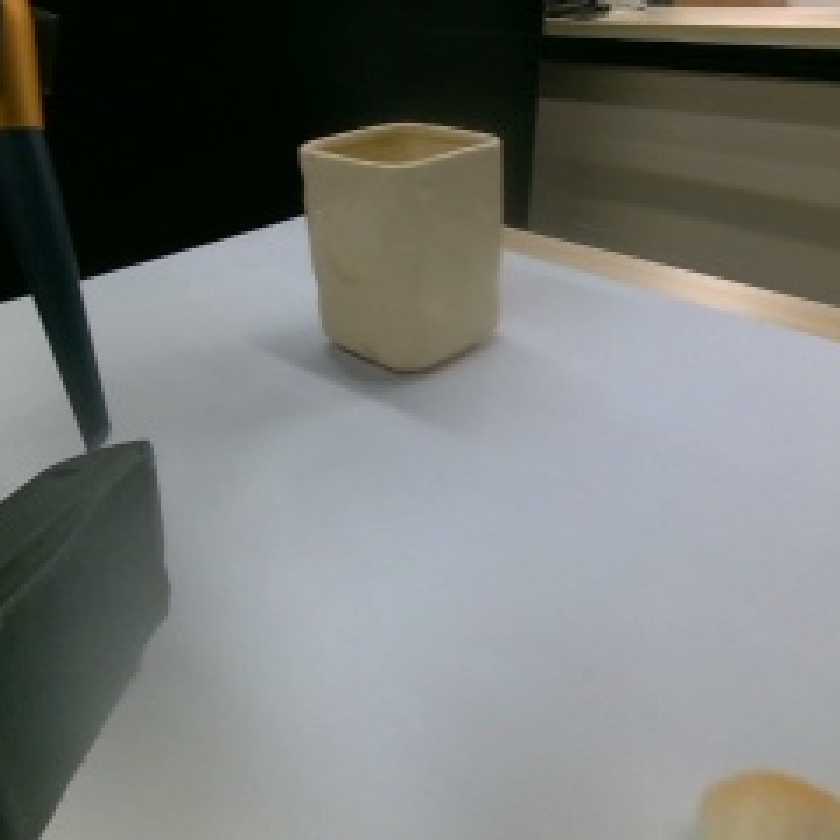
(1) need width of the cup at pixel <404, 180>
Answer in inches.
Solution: 3.7 in
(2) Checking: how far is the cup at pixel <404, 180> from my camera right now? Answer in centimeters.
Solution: 34.0 cm
